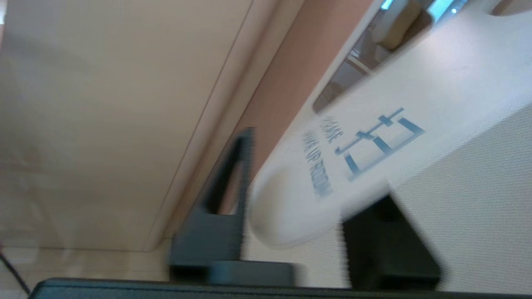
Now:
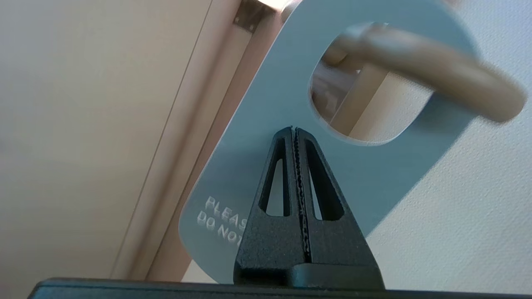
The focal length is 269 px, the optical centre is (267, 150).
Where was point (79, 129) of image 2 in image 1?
[144, 56]
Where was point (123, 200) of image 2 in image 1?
[179, 132]
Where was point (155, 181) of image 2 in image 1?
[209, 117]
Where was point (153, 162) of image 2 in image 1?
[209, 97]
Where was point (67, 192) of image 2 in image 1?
[131, 118]
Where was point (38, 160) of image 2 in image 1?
[108, 84]
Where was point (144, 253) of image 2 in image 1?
[192, 185]
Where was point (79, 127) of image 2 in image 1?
[144, 54]
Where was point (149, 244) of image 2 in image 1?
[197, 177]
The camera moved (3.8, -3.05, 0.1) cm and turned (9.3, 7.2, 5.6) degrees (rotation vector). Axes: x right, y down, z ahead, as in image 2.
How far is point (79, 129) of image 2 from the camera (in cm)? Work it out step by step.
In image 1: (144, 56)
Lens distortion: small
Corrected for the turn = (144, 56) rotated by (-9.3, -7.2, -5.6) degrees = (100, 112)
Shift in x = 100 - 79 = 21 px
Pixels from centre = 100 - 267 = -167 px
Depth = (focal length * move right - pixels from centre * move ahead) / shift = (269 * 3.8 - (-167) * 0.1) / 21 = (1022.2 - (-16.7)) / 21 = 1038.9 / 21 = 49.5 cm
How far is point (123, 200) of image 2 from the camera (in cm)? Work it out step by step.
In image 1: (179, 132)
Lens distortion: small
Corrected for the turn = (179, 132) rotated by (-9.3, -7.2, -5.6) degrees = (140, 187)
Shift in x = 140 - 123 = 17 px
Pixels from centre = 140 - 267 = -127 px
Depth = (focal length * move right - pixels from centre * move ahead) / shift = (269 * 3.8 - (-127) * 0.1) / 17 = (1022.2 - (-12.7)) / 17 = 1034.9 / 17 = 60.9 cm
